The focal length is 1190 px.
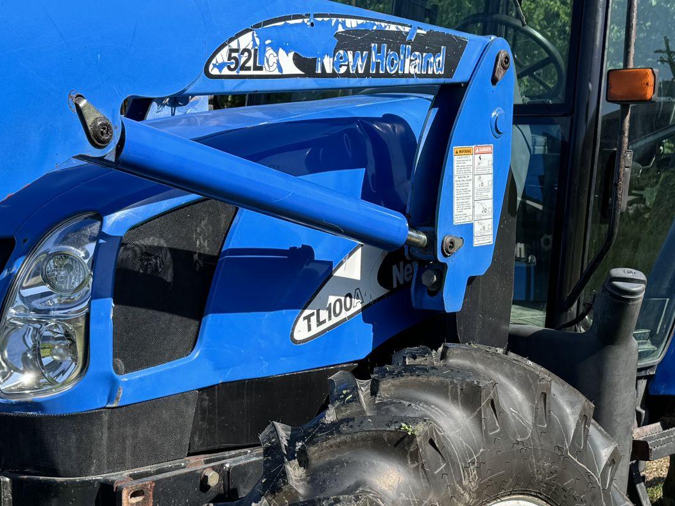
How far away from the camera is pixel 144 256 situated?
92.6 inches

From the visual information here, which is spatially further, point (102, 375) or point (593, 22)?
point (593, 22)

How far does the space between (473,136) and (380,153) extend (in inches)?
8.8

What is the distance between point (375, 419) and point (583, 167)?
1.14 m

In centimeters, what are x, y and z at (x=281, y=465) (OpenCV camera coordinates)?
(-10, 37, 206)

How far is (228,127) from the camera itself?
8.62 ft

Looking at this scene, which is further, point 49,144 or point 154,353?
point 154,353

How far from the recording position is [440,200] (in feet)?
8.74

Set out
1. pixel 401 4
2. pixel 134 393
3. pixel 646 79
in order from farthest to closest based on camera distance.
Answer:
pixel 401 4
pixel 646 79
pixel 134 393

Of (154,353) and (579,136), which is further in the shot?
(579,136)

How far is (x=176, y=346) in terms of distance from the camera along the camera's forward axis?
242cm

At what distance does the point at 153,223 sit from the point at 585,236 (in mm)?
1180

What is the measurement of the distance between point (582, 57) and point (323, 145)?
78cm

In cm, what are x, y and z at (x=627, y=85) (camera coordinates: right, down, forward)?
(71, -41, 290)

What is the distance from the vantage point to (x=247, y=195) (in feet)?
7.25

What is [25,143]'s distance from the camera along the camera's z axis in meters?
1.96

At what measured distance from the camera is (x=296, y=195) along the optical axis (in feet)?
7.49

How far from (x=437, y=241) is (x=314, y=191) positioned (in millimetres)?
438

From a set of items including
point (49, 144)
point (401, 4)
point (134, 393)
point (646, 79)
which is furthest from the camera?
point (401, 4)

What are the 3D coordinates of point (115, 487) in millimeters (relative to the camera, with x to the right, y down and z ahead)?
(-418, 446, 2277)

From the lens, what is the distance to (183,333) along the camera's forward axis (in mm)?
2430

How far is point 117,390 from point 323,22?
82 centimetres

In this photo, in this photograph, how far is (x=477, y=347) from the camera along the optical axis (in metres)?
2.44
